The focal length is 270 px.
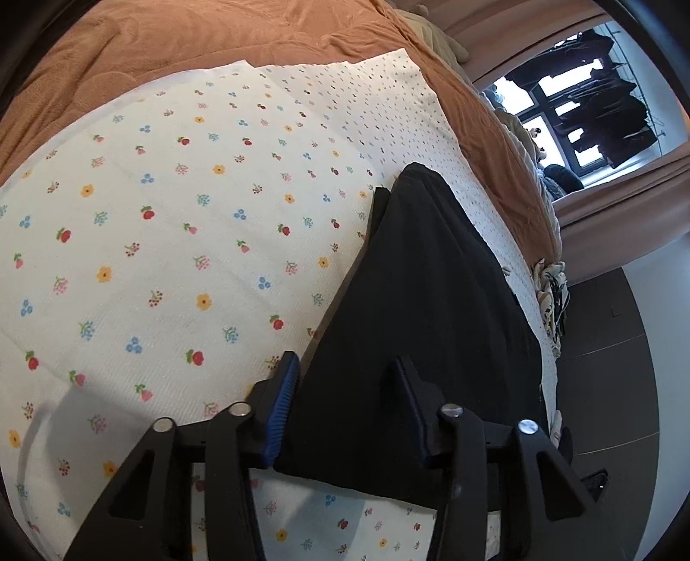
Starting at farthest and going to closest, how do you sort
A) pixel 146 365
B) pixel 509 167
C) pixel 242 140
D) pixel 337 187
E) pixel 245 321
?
1. pixel 509 167
2. pixel 337 187
3. pixel 242 140
4. pixel 245 321
5. pixel 146 365

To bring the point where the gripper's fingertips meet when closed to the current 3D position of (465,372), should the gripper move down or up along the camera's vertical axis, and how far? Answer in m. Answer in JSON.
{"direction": "down", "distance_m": 0.033}

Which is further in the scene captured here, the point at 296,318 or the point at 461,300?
the point at 461,300

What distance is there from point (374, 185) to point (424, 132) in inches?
13.90

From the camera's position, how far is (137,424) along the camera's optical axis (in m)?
0.069

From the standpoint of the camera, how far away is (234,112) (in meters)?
0.147

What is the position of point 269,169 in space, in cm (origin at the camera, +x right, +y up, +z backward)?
(-4.6, 7.8, -15.3)

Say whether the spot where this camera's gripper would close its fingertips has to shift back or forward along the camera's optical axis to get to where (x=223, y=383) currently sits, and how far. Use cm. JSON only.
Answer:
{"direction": "back", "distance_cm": 3.1}

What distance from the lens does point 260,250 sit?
13.2cm

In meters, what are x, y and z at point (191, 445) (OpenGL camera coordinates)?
(-0.045, -0.046, -0.061)

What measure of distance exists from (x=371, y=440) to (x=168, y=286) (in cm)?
12.8

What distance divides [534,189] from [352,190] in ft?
2.745

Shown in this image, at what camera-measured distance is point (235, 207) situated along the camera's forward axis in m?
0.129

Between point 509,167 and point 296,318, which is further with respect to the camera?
point 509,167

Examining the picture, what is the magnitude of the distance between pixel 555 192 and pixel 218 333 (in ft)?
7.122

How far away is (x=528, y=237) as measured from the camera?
2.509 feet

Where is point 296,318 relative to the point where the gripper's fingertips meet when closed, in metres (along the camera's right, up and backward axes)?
(-0.023, 0.021, -0.004)

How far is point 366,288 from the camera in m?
0.164

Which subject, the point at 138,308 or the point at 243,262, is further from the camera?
the point at 243,262

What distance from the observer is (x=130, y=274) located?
8.4 cm

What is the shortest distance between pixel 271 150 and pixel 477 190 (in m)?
0.561

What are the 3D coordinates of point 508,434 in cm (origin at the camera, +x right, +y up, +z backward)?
(5.4, -4.6, -6.5)

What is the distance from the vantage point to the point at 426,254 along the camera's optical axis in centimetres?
21.1

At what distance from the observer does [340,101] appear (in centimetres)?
26.1

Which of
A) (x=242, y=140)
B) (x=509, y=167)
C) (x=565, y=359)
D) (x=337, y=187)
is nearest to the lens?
(x=242, y=140)

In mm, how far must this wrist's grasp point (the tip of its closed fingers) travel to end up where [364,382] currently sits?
21

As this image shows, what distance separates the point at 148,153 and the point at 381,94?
0.431 meters
